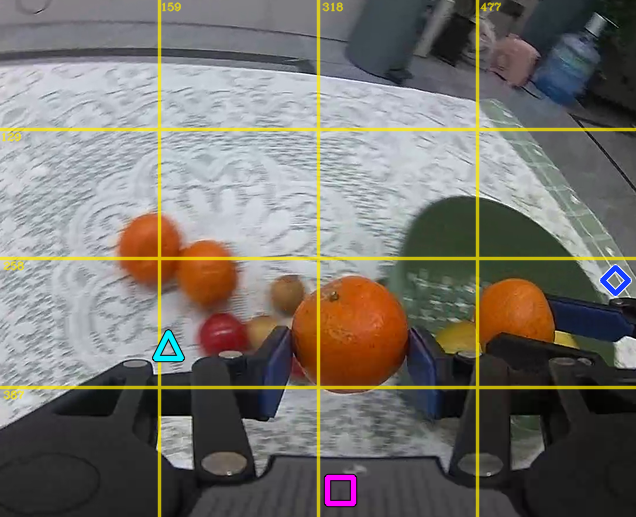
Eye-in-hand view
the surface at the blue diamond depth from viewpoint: 47.2 cm
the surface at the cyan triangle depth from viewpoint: 26.8 cm
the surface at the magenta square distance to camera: 5.3 cm
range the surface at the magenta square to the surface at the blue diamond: 56.8 cm
